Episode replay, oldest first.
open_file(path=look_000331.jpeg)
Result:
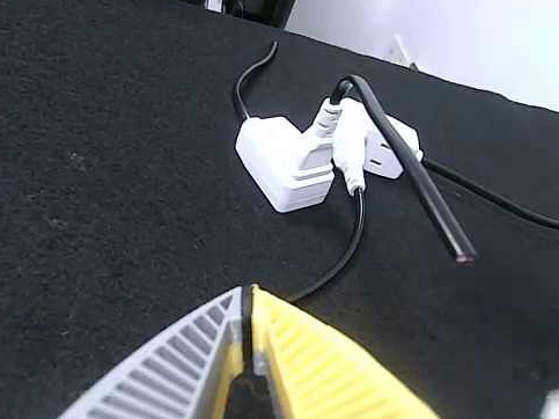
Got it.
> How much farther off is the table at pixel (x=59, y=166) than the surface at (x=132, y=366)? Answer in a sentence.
The table at pixel (x=59, y=166) is more remote from the camera than the surface at (x=132, y=366) by 4.6 inches.
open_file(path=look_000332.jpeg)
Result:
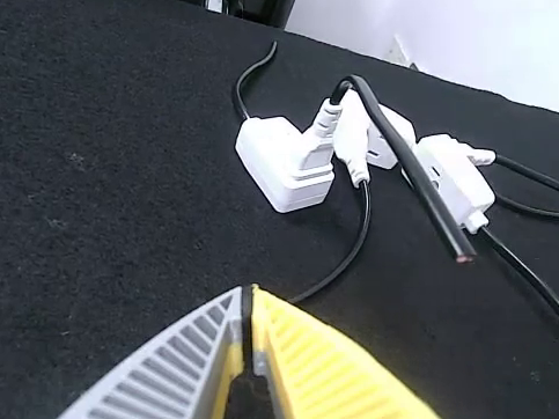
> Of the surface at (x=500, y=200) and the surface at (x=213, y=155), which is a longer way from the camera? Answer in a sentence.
Of the surface at (x=500, y=200) and the surface at (x=213, y=155), the camera is farther from the surface at (x=500, y=200).
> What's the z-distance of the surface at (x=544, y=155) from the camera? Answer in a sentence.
The depth of the surface at (x=544, y=155) is 15.7 inches.
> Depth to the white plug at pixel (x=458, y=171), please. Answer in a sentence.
From the lens, the white plug at pixel (x=458, y=171) is about 10.2 inches away.
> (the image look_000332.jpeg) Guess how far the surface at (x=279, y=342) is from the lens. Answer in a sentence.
The surface at (x=279, y=342) lies at roughly 4.6 inches from the camera.
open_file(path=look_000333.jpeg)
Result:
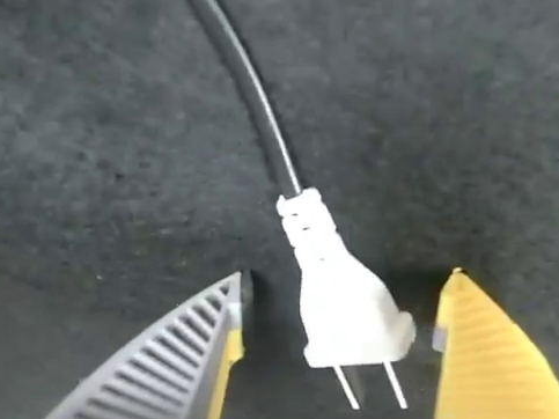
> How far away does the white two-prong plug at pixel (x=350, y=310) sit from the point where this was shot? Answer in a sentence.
In camera coordinates, the white two-prong plug at pixel (x=350, y=310) has a depth of 4.8 inches.
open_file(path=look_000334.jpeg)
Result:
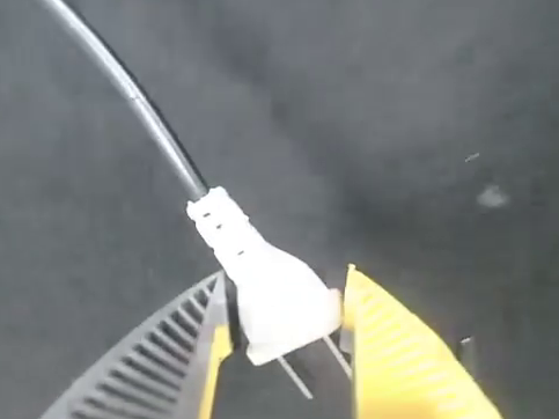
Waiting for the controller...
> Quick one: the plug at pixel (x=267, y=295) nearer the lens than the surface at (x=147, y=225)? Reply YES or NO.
YES.
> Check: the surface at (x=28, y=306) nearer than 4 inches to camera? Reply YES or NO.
NO.
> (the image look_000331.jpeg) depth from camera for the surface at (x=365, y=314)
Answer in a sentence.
From the lens, the surface at (x=365, y=314) is about 8.8 inches away.
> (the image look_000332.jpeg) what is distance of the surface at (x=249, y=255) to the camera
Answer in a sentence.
The surface at (x=249, y=255) sits 8.8 inches from the camera.
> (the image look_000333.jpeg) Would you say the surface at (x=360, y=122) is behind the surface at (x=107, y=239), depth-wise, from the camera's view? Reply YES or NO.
NO.
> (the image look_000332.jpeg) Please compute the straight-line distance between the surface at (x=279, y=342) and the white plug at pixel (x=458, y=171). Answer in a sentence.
The 3D distance between the surface at (x=279, y=342) and the white plug at pixel (x=458, y=171) comes to 6.9 inches.
